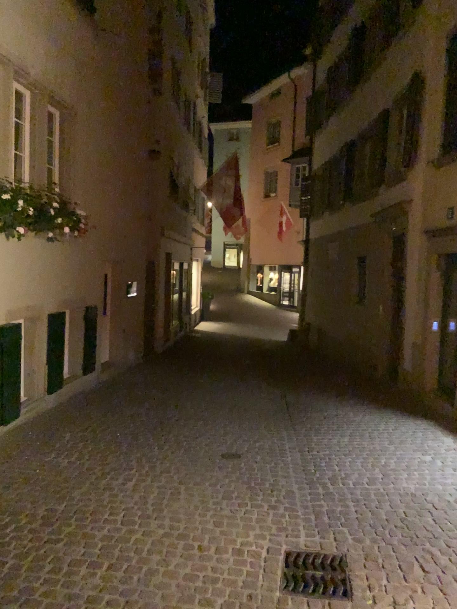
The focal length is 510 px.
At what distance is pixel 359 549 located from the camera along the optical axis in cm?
323

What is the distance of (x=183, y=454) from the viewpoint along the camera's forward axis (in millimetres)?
4785

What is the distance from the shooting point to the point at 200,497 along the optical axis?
3.88 m

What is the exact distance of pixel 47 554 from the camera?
2.97m

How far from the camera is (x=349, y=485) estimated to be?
4.19 m

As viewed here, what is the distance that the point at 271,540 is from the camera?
10.9 ft

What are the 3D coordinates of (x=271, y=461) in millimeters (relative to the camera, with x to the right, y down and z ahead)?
(407, 1522, 4699)

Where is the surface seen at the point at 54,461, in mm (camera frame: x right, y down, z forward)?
(-1531, 1451, 4480)

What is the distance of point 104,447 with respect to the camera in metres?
4.90

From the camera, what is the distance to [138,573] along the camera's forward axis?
2.86m

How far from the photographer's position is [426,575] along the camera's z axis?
2.97 meters

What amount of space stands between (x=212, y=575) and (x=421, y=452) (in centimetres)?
288

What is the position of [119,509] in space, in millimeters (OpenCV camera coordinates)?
(-774, 1507, 3605)

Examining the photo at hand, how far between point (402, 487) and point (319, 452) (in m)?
0.98
